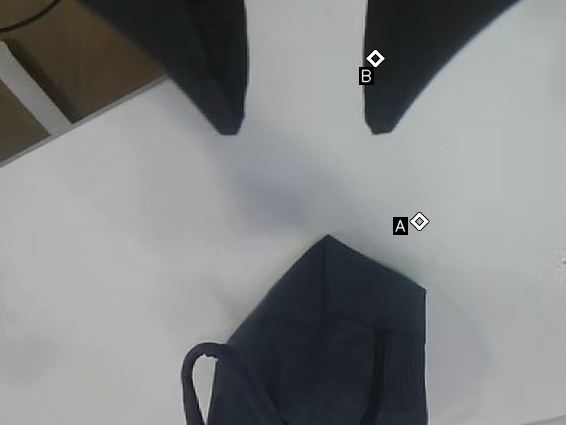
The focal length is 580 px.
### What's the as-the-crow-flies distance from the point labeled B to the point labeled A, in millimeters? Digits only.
442

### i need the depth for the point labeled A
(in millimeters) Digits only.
527

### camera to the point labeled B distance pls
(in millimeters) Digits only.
100

